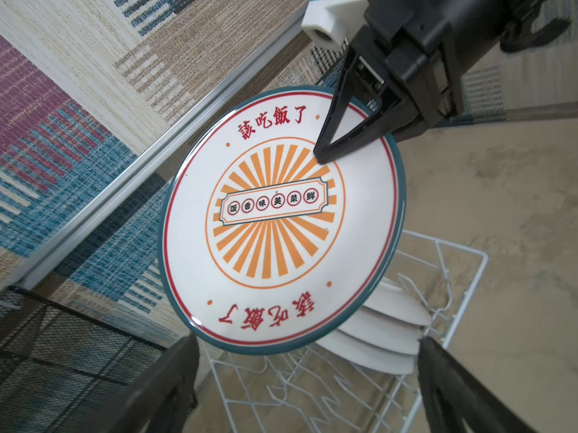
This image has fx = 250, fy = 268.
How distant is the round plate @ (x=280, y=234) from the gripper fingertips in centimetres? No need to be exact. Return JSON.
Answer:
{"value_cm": 10}
